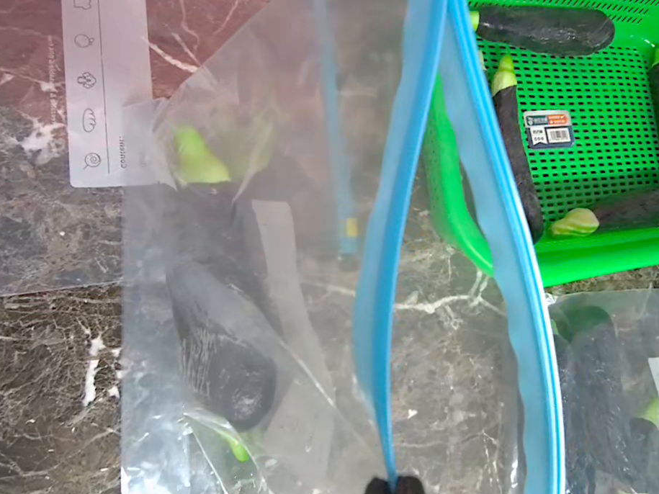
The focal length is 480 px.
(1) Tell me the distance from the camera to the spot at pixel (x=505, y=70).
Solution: approx. 42.6 centimeters
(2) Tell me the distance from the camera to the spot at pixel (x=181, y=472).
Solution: approx. 33.8 centimeters
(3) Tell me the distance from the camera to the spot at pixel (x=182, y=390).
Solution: approx. 34.3 centimeters
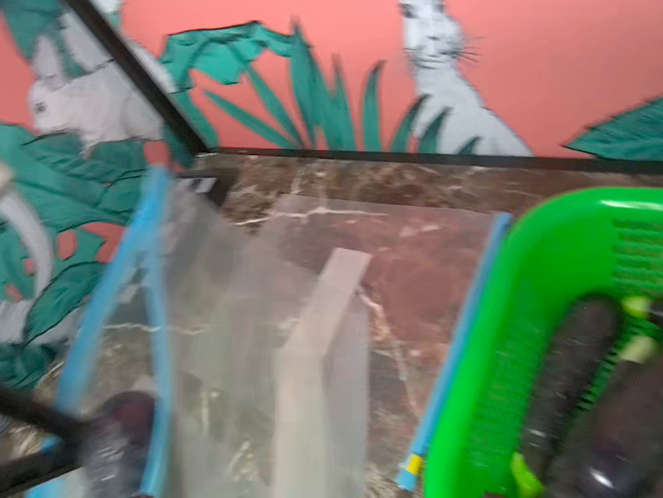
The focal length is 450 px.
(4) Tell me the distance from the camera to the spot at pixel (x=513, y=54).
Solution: approx. 44.8 centimeters
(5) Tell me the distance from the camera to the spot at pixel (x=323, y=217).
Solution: approx. 59.3 centimeters
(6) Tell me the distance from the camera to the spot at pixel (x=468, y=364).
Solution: approx. 30.6 centimeters
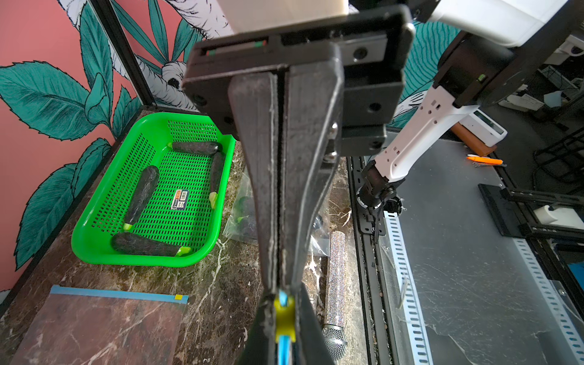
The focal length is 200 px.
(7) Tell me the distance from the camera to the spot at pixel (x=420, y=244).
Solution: approx. 54.3 centimeters
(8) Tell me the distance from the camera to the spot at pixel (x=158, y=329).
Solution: approx. 39.9 centimeters
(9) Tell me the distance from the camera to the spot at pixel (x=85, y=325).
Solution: approx. 39.1 centimeters
